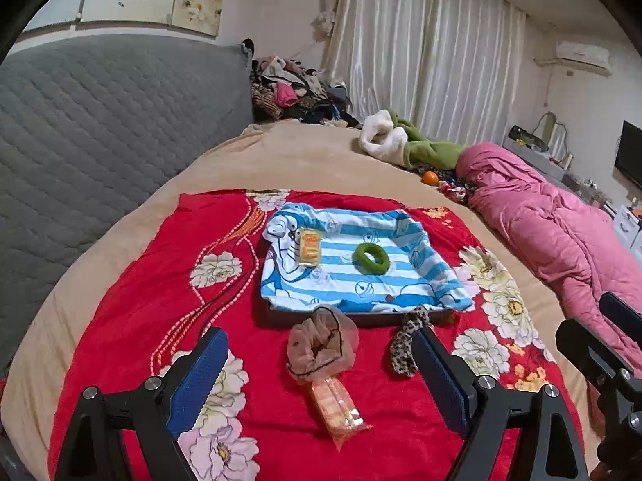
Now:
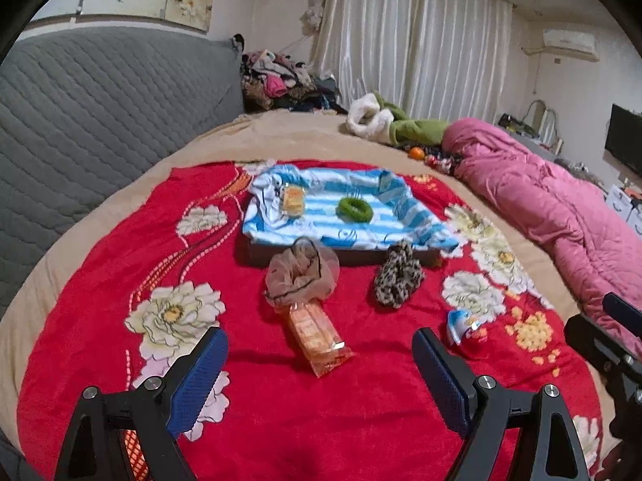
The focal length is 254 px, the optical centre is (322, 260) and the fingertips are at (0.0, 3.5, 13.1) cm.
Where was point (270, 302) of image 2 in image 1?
[293, 375]
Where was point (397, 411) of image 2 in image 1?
[406, 473]
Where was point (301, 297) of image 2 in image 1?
[323, 373]
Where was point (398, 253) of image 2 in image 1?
[415, 322]
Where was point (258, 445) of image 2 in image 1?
out of view
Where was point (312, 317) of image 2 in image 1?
[333, 393]
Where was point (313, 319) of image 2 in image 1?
[334, 395]
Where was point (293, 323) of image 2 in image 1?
[315, 399]
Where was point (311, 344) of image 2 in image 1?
[333, 422]
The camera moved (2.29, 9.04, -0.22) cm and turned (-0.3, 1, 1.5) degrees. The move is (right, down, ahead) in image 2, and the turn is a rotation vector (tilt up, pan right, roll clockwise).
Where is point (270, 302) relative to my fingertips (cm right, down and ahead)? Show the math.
Match in image 1: (293, 375)
Lens distortion: too large to triangulate
Estimated depth ≈ 28.0 cm
Right of the camera = (x - centre x) × depth / focal length = (270 - 322) × 28.0 / 254 = -5.7 cm
Down from the camera = (y - centre y) × depth / focal length = (302 - 260) × 28.0 / 254 = 4.6 cm
Offset = (right, down, depth) - fingertips = (-5.7, 4.6, 28.0) - (0.0, 3.5, 13.1) = (-5.7, 1.1, 14.9) cm
Between the fingers? no
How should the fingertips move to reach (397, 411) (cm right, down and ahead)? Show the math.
Match in image 1: (406, 473)
Lens distortion: too large to triangulate
Estimated depth ≈ 20.0 cm
Right of the camera ≈ 7.1 cm
Down from the camera ≈ 14.2 cm
Offset = (right, down, depth) - fingertips = (7.1, 14.2, 20.0) - (0.0, 3.5, 13.1) = (7.1, 10.7, 6.9) cm
Between the fingers? no
